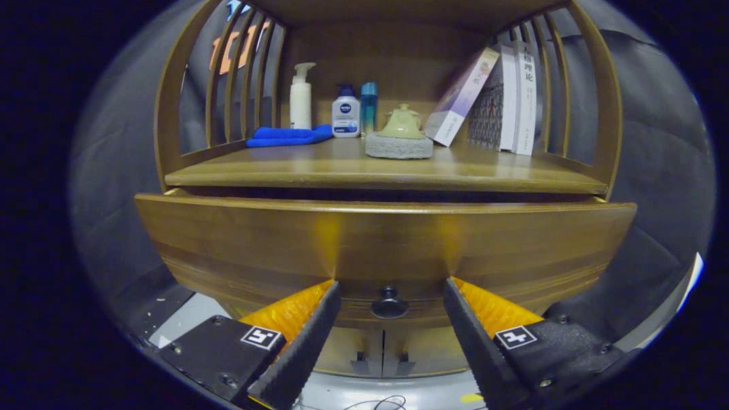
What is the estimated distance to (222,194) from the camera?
173mm

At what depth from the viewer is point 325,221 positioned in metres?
0.125

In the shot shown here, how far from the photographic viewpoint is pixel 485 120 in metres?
0.354

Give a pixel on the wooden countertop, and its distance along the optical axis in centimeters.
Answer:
(332,168), 17.3 centimeters

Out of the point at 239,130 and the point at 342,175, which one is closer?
the point at 342,175

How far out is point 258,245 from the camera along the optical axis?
139 millimetres

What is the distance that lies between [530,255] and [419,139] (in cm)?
15.9

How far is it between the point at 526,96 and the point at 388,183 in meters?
0.336

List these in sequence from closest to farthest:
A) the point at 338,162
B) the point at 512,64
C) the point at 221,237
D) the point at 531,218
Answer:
the point at 531,218 → the point at 221,237 → the point at 338,162 → the point at 512,64

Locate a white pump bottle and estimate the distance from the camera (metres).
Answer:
(302, 96), 0.376 metres

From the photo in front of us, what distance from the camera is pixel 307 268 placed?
0.471 ft

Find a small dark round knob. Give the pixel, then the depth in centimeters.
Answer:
[389, 302], 13.4 centimeters

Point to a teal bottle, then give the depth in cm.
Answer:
[368,106], 42.2 cm

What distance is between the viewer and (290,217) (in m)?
0.126

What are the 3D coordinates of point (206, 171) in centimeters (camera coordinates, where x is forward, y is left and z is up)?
(19.0, 17.6, 3.9)

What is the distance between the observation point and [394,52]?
377mm

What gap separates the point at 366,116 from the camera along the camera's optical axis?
0.434m

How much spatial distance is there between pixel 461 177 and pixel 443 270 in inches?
3.08

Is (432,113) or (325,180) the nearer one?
(325,180)

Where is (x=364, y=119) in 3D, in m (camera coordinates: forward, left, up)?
(0.438, 0.004, 0.210)

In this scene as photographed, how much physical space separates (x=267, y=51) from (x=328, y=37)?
0.157 meters

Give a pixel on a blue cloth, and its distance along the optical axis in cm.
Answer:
(290,135), 35.0 cm
